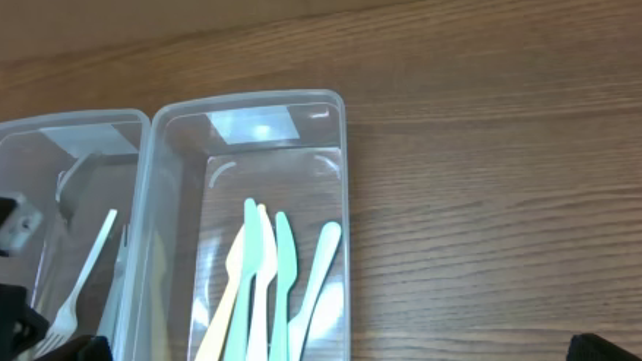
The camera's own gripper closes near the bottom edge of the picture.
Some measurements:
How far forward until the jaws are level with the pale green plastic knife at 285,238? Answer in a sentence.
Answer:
The fingertips would come level with the pale green plastic knife at 285,238 after a forward move of 0.339 m.
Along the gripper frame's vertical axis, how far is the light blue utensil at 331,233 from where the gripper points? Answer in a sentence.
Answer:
The up/down move of the end effector in its own frame that lines it up with the light blue utensil at 331,233 is 0.174 m down.
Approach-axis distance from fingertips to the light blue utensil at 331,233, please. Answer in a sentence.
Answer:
Projected onto the approach axis, the distance from the fingertips to the light blue utensil at 331,233 comes to 0.340 m.
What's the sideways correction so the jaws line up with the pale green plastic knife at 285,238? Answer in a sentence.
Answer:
Lining my fingers up with the pale green plastic knife at 285,238 takes a sideways move of 0.049 m to the left.
